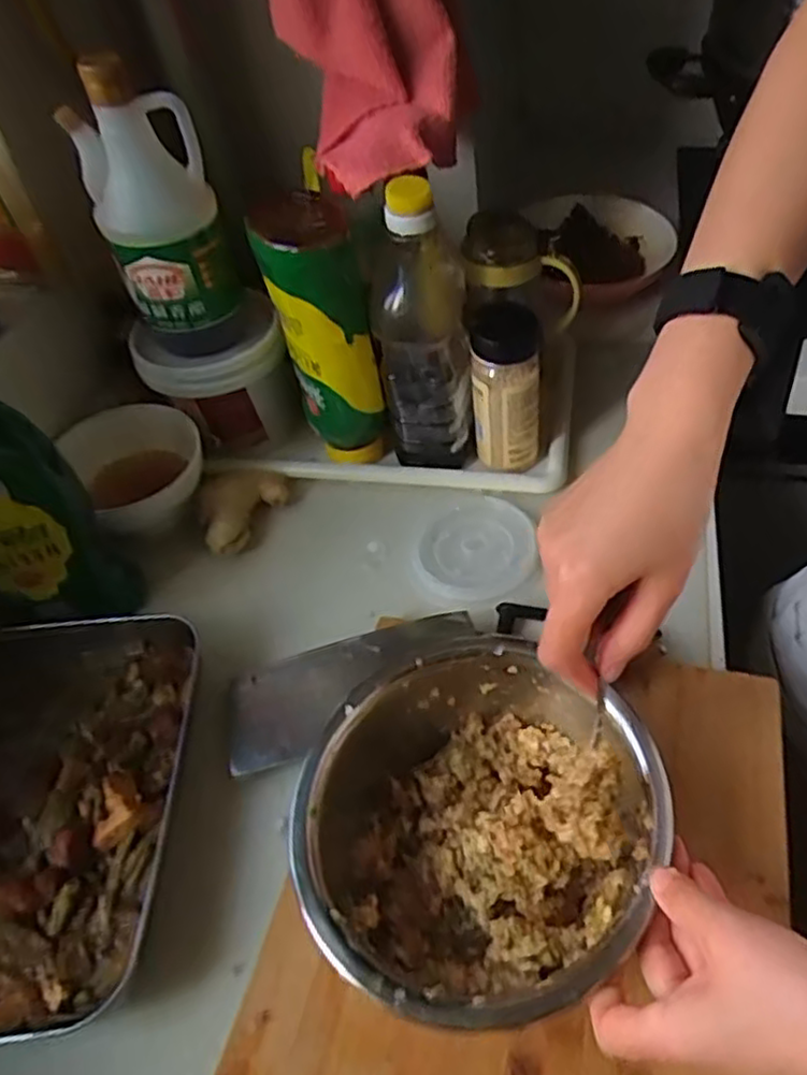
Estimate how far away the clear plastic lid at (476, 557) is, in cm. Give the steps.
Edges: (414, 551), (537, 551)
Actual size ≈ 10.4 cm
Size in pixels = 537 − 414 = 123 px
Focal length ≈ 750 px
Depth = focal length × actual size / size in pixels = 750 × 10.4 / 123 = 63.4 cm
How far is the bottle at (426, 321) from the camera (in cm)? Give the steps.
Edges: (408, 174), (428, 468)
Actual size ≈ 24.8 cm
Size in pixels = √((428 − 408)² + (468 − 174)²) = 295 px
Depth = focal length × actual size / size in pixels = 750 × 24.8 / 295 = 63.1 cm
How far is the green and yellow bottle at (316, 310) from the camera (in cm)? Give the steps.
Edges: (286, 193), (372, 461)
Actual size ≈ 23.5 cm
Size in pixels = √((372 − 286)² + (461 − 193)²) = 281 px
Depth = focal length × actual size / size in pixels = 750 × 23.5 / 281 = 62.7 cm
